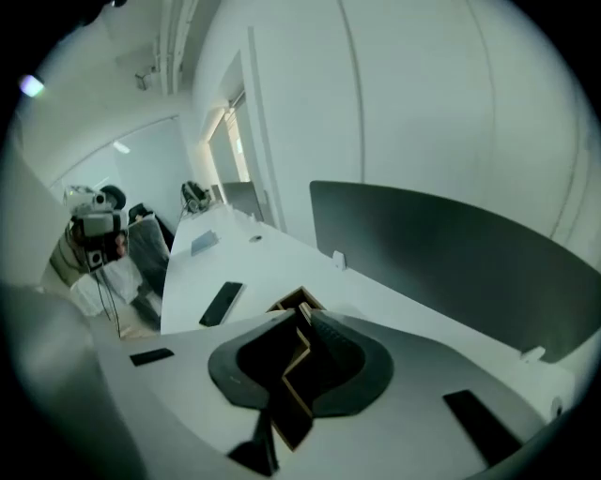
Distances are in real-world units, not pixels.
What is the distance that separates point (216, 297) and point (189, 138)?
280.9cm

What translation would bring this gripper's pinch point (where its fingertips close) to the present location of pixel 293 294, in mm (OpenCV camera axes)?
(-7, 46, 139)

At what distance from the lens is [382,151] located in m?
0.293

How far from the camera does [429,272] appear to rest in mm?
222

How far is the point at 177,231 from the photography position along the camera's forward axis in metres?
1.085

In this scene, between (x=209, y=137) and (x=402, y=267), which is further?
(x=209, y=137)

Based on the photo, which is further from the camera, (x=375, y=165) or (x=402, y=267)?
(x=375, y=165)

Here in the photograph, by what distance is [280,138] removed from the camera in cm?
52.8

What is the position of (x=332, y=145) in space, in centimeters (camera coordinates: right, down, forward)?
(9.7, -29.0, 38.4)

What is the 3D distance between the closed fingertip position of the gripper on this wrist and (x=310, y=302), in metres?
0.146

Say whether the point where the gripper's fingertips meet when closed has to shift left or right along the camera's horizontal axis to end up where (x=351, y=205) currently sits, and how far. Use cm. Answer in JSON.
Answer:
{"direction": "right", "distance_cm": 12.0}

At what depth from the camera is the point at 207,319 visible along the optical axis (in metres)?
0.325

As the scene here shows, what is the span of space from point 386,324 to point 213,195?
2661mm

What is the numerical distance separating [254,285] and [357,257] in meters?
0.319

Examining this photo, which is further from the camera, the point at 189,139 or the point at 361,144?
the point at 189,139

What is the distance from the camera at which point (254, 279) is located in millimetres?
449

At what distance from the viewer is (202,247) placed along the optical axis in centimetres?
69.5

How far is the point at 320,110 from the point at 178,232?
1.407 m

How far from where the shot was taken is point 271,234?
27.13 inches

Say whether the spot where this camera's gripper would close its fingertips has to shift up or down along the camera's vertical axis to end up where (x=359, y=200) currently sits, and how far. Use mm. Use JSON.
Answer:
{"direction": "up", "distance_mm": 137}

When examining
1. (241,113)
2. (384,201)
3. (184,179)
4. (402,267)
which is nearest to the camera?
(384,201)

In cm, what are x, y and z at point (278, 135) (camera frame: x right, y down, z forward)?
(-9.8, -45.2, 52.8)

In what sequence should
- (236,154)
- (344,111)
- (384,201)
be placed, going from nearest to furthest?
(384,201)
(344,111)
(236,154)

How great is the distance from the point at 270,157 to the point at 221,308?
674 mm

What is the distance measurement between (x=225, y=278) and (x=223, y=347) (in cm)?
49.0

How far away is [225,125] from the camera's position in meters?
1.110

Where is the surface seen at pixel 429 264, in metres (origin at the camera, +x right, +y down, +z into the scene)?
(0.249, 0.049, 0.217)
